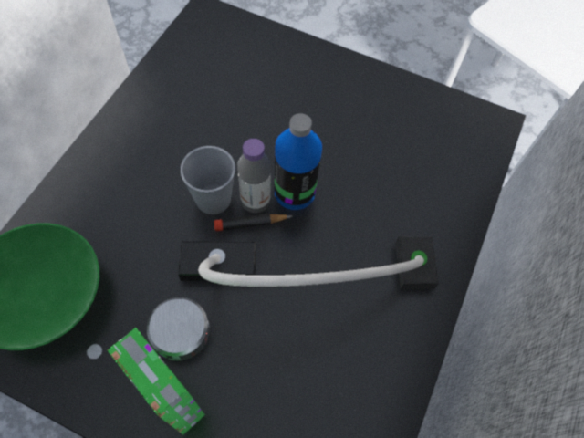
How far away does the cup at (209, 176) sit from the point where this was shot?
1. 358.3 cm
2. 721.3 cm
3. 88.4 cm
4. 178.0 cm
3. 88.4 cm
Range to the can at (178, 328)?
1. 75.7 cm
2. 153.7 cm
1. 75.7 cm
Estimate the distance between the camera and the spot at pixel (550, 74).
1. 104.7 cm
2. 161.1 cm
2. 161.1 cm
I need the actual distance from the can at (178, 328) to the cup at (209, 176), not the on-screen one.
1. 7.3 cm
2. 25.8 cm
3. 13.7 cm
2. 25.8 cm
